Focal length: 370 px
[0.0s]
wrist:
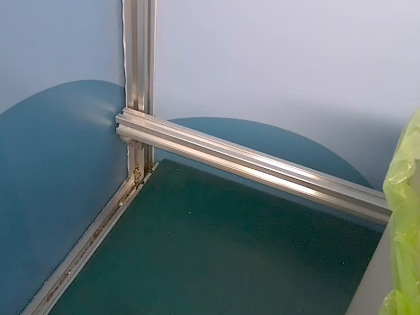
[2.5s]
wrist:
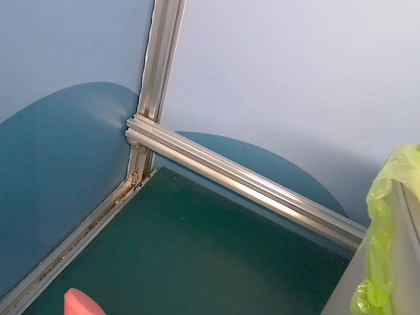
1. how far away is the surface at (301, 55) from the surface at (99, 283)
38 cm.
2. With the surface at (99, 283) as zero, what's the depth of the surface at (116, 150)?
12 cm.
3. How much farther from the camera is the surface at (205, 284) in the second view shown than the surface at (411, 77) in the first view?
9 cm.
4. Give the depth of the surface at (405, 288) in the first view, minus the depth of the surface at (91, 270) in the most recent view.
-29 cm.
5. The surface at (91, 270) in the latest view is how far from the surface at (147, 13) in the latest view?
32 cm.
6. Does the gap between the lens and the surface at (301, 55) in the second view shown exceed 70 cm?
No.
